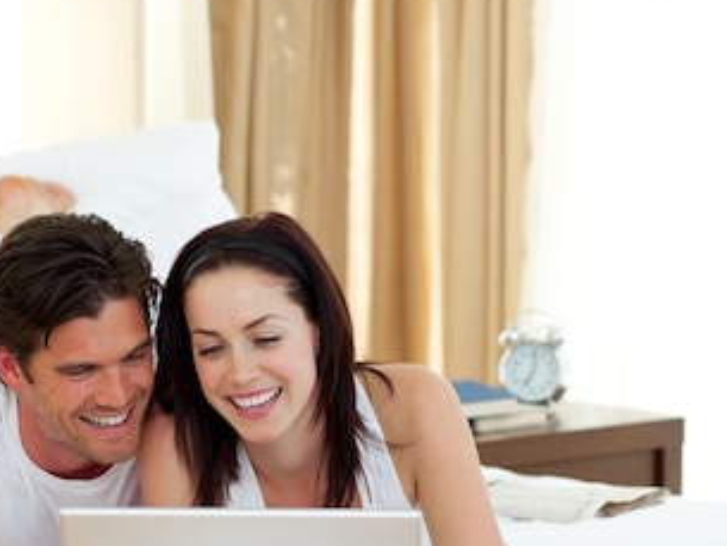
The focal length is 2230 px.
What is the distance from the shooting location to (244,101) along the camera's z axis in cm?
449

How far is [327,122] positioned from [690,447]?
1031 mm

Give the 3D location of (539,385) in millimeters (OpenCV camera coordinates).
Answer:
(300, 191, 3798)

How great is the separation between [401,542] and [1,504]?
59cm

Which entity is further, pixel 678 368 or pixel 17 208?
pixel 678 368

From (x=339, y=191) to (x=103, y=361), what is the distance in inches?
102

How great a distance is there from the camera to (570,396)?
4547 mm

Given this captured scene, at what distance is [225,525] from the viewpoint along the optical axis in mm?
1910

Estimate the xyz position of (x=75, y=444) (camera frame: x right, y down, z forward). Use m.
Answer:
(-0.30, 0.18, 2.28)

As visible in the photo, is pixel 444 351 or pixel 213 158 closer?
pixel 213 158

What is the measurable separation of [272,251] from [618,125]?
2333mm

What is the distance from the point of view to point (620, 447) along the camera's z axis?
3.77 m

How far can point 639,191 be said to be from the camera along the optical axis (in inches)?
174

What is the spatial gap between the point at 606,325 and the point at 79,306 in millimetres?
2470

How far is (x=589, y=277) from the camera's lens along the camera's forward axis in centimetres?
454

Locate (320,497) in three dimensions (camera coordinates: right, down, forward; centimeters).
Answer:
(-5, 24, 239)

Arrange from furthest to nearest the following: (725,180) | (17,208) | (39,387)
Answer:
(725,180)
(17,208)
(39,387)

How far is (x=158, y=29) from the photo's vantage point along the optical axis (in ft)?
14.9

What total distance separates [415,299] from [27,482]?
255 cm

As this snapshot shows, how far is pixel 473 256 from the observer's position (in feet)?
15.3

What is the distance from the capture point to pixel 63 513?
6.34ft

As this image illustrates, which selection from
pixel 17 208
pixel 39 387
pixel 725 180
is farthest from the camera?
pixel 725 180

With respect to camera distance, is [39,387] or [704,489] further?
[704,489]
